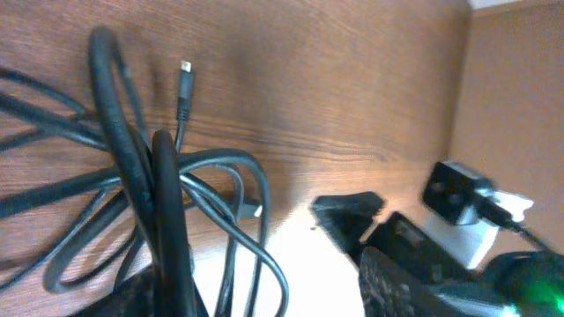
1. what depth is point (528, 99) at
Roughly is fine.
Looks like 69 centimeters.
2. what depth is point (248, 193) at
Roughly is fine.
Looks like 30 centimeters.
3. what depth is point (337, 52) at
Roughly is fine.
Looks like 37 centimeters.
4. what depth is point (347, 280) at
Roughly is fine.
Looks like 48 centimeters.
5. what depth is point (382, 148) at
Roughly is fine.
Looks like 50 centimeters.
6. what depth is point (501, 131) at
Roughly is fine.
Looks like 73 centimeters.
